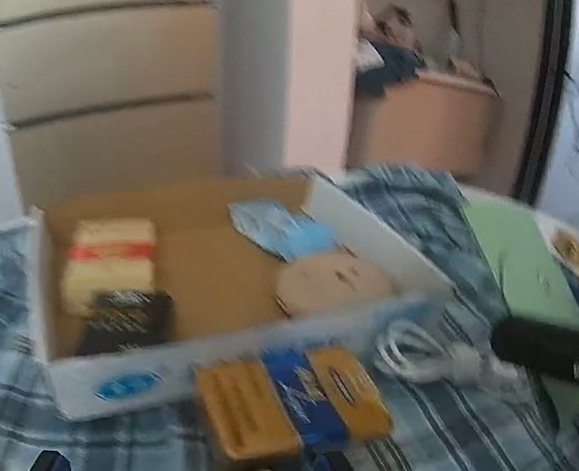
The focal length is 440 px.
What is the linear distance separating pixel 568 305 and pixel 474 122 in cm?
178.6

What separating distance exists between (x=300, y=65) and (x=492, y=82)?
1.029 metres

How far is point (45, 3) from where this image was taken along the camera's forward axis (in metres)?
0.772

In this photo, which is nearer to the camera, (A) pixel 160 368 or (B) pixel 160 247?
(A) pixel 160 368

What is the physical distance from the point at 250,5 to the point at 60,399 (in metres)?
1.436

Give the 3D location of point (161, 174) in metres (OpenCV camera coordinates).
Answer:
(-0.317, -0.164, 1.096)

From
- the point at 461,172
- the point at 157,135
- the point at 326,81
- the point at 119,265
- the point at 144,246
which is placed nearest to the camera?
the point at 119,265

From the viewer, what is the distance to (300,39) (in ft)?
4.014

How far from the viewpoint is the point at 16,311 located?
24.9 centimetres

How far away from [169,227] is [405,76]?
126.8 cm

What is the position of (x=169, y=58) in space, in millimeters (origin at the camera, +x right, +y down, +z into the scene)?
(-259, -437, 980)

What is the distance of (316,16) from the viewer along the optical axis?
1211 mm

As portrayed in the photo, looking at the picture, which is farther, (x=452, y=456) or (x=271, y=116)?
(x=271, y=116)

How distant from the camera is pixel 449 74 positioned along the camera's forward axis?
1729 millimetres

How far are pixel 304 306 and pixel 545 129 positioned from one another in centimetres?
200.7

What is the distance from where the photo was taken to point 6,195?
133.2 cm

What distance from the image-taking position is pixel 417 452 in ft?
0.645

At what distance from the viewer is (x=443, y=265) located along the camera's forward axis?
1.199ft

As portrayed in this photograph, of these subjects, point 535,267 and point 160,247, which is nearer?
point 535,267

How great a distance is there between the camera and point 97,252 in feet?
0.904

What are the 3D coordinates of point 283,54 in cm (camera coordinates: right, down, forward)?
(0.6, -54.4, 125.4)

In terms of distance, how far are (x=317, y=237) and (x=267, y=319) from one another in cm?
8.2

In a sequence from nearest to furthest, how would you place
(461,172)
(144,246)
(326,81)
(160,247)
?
(144,246)
(160,247)
(326,81)
(461,172)
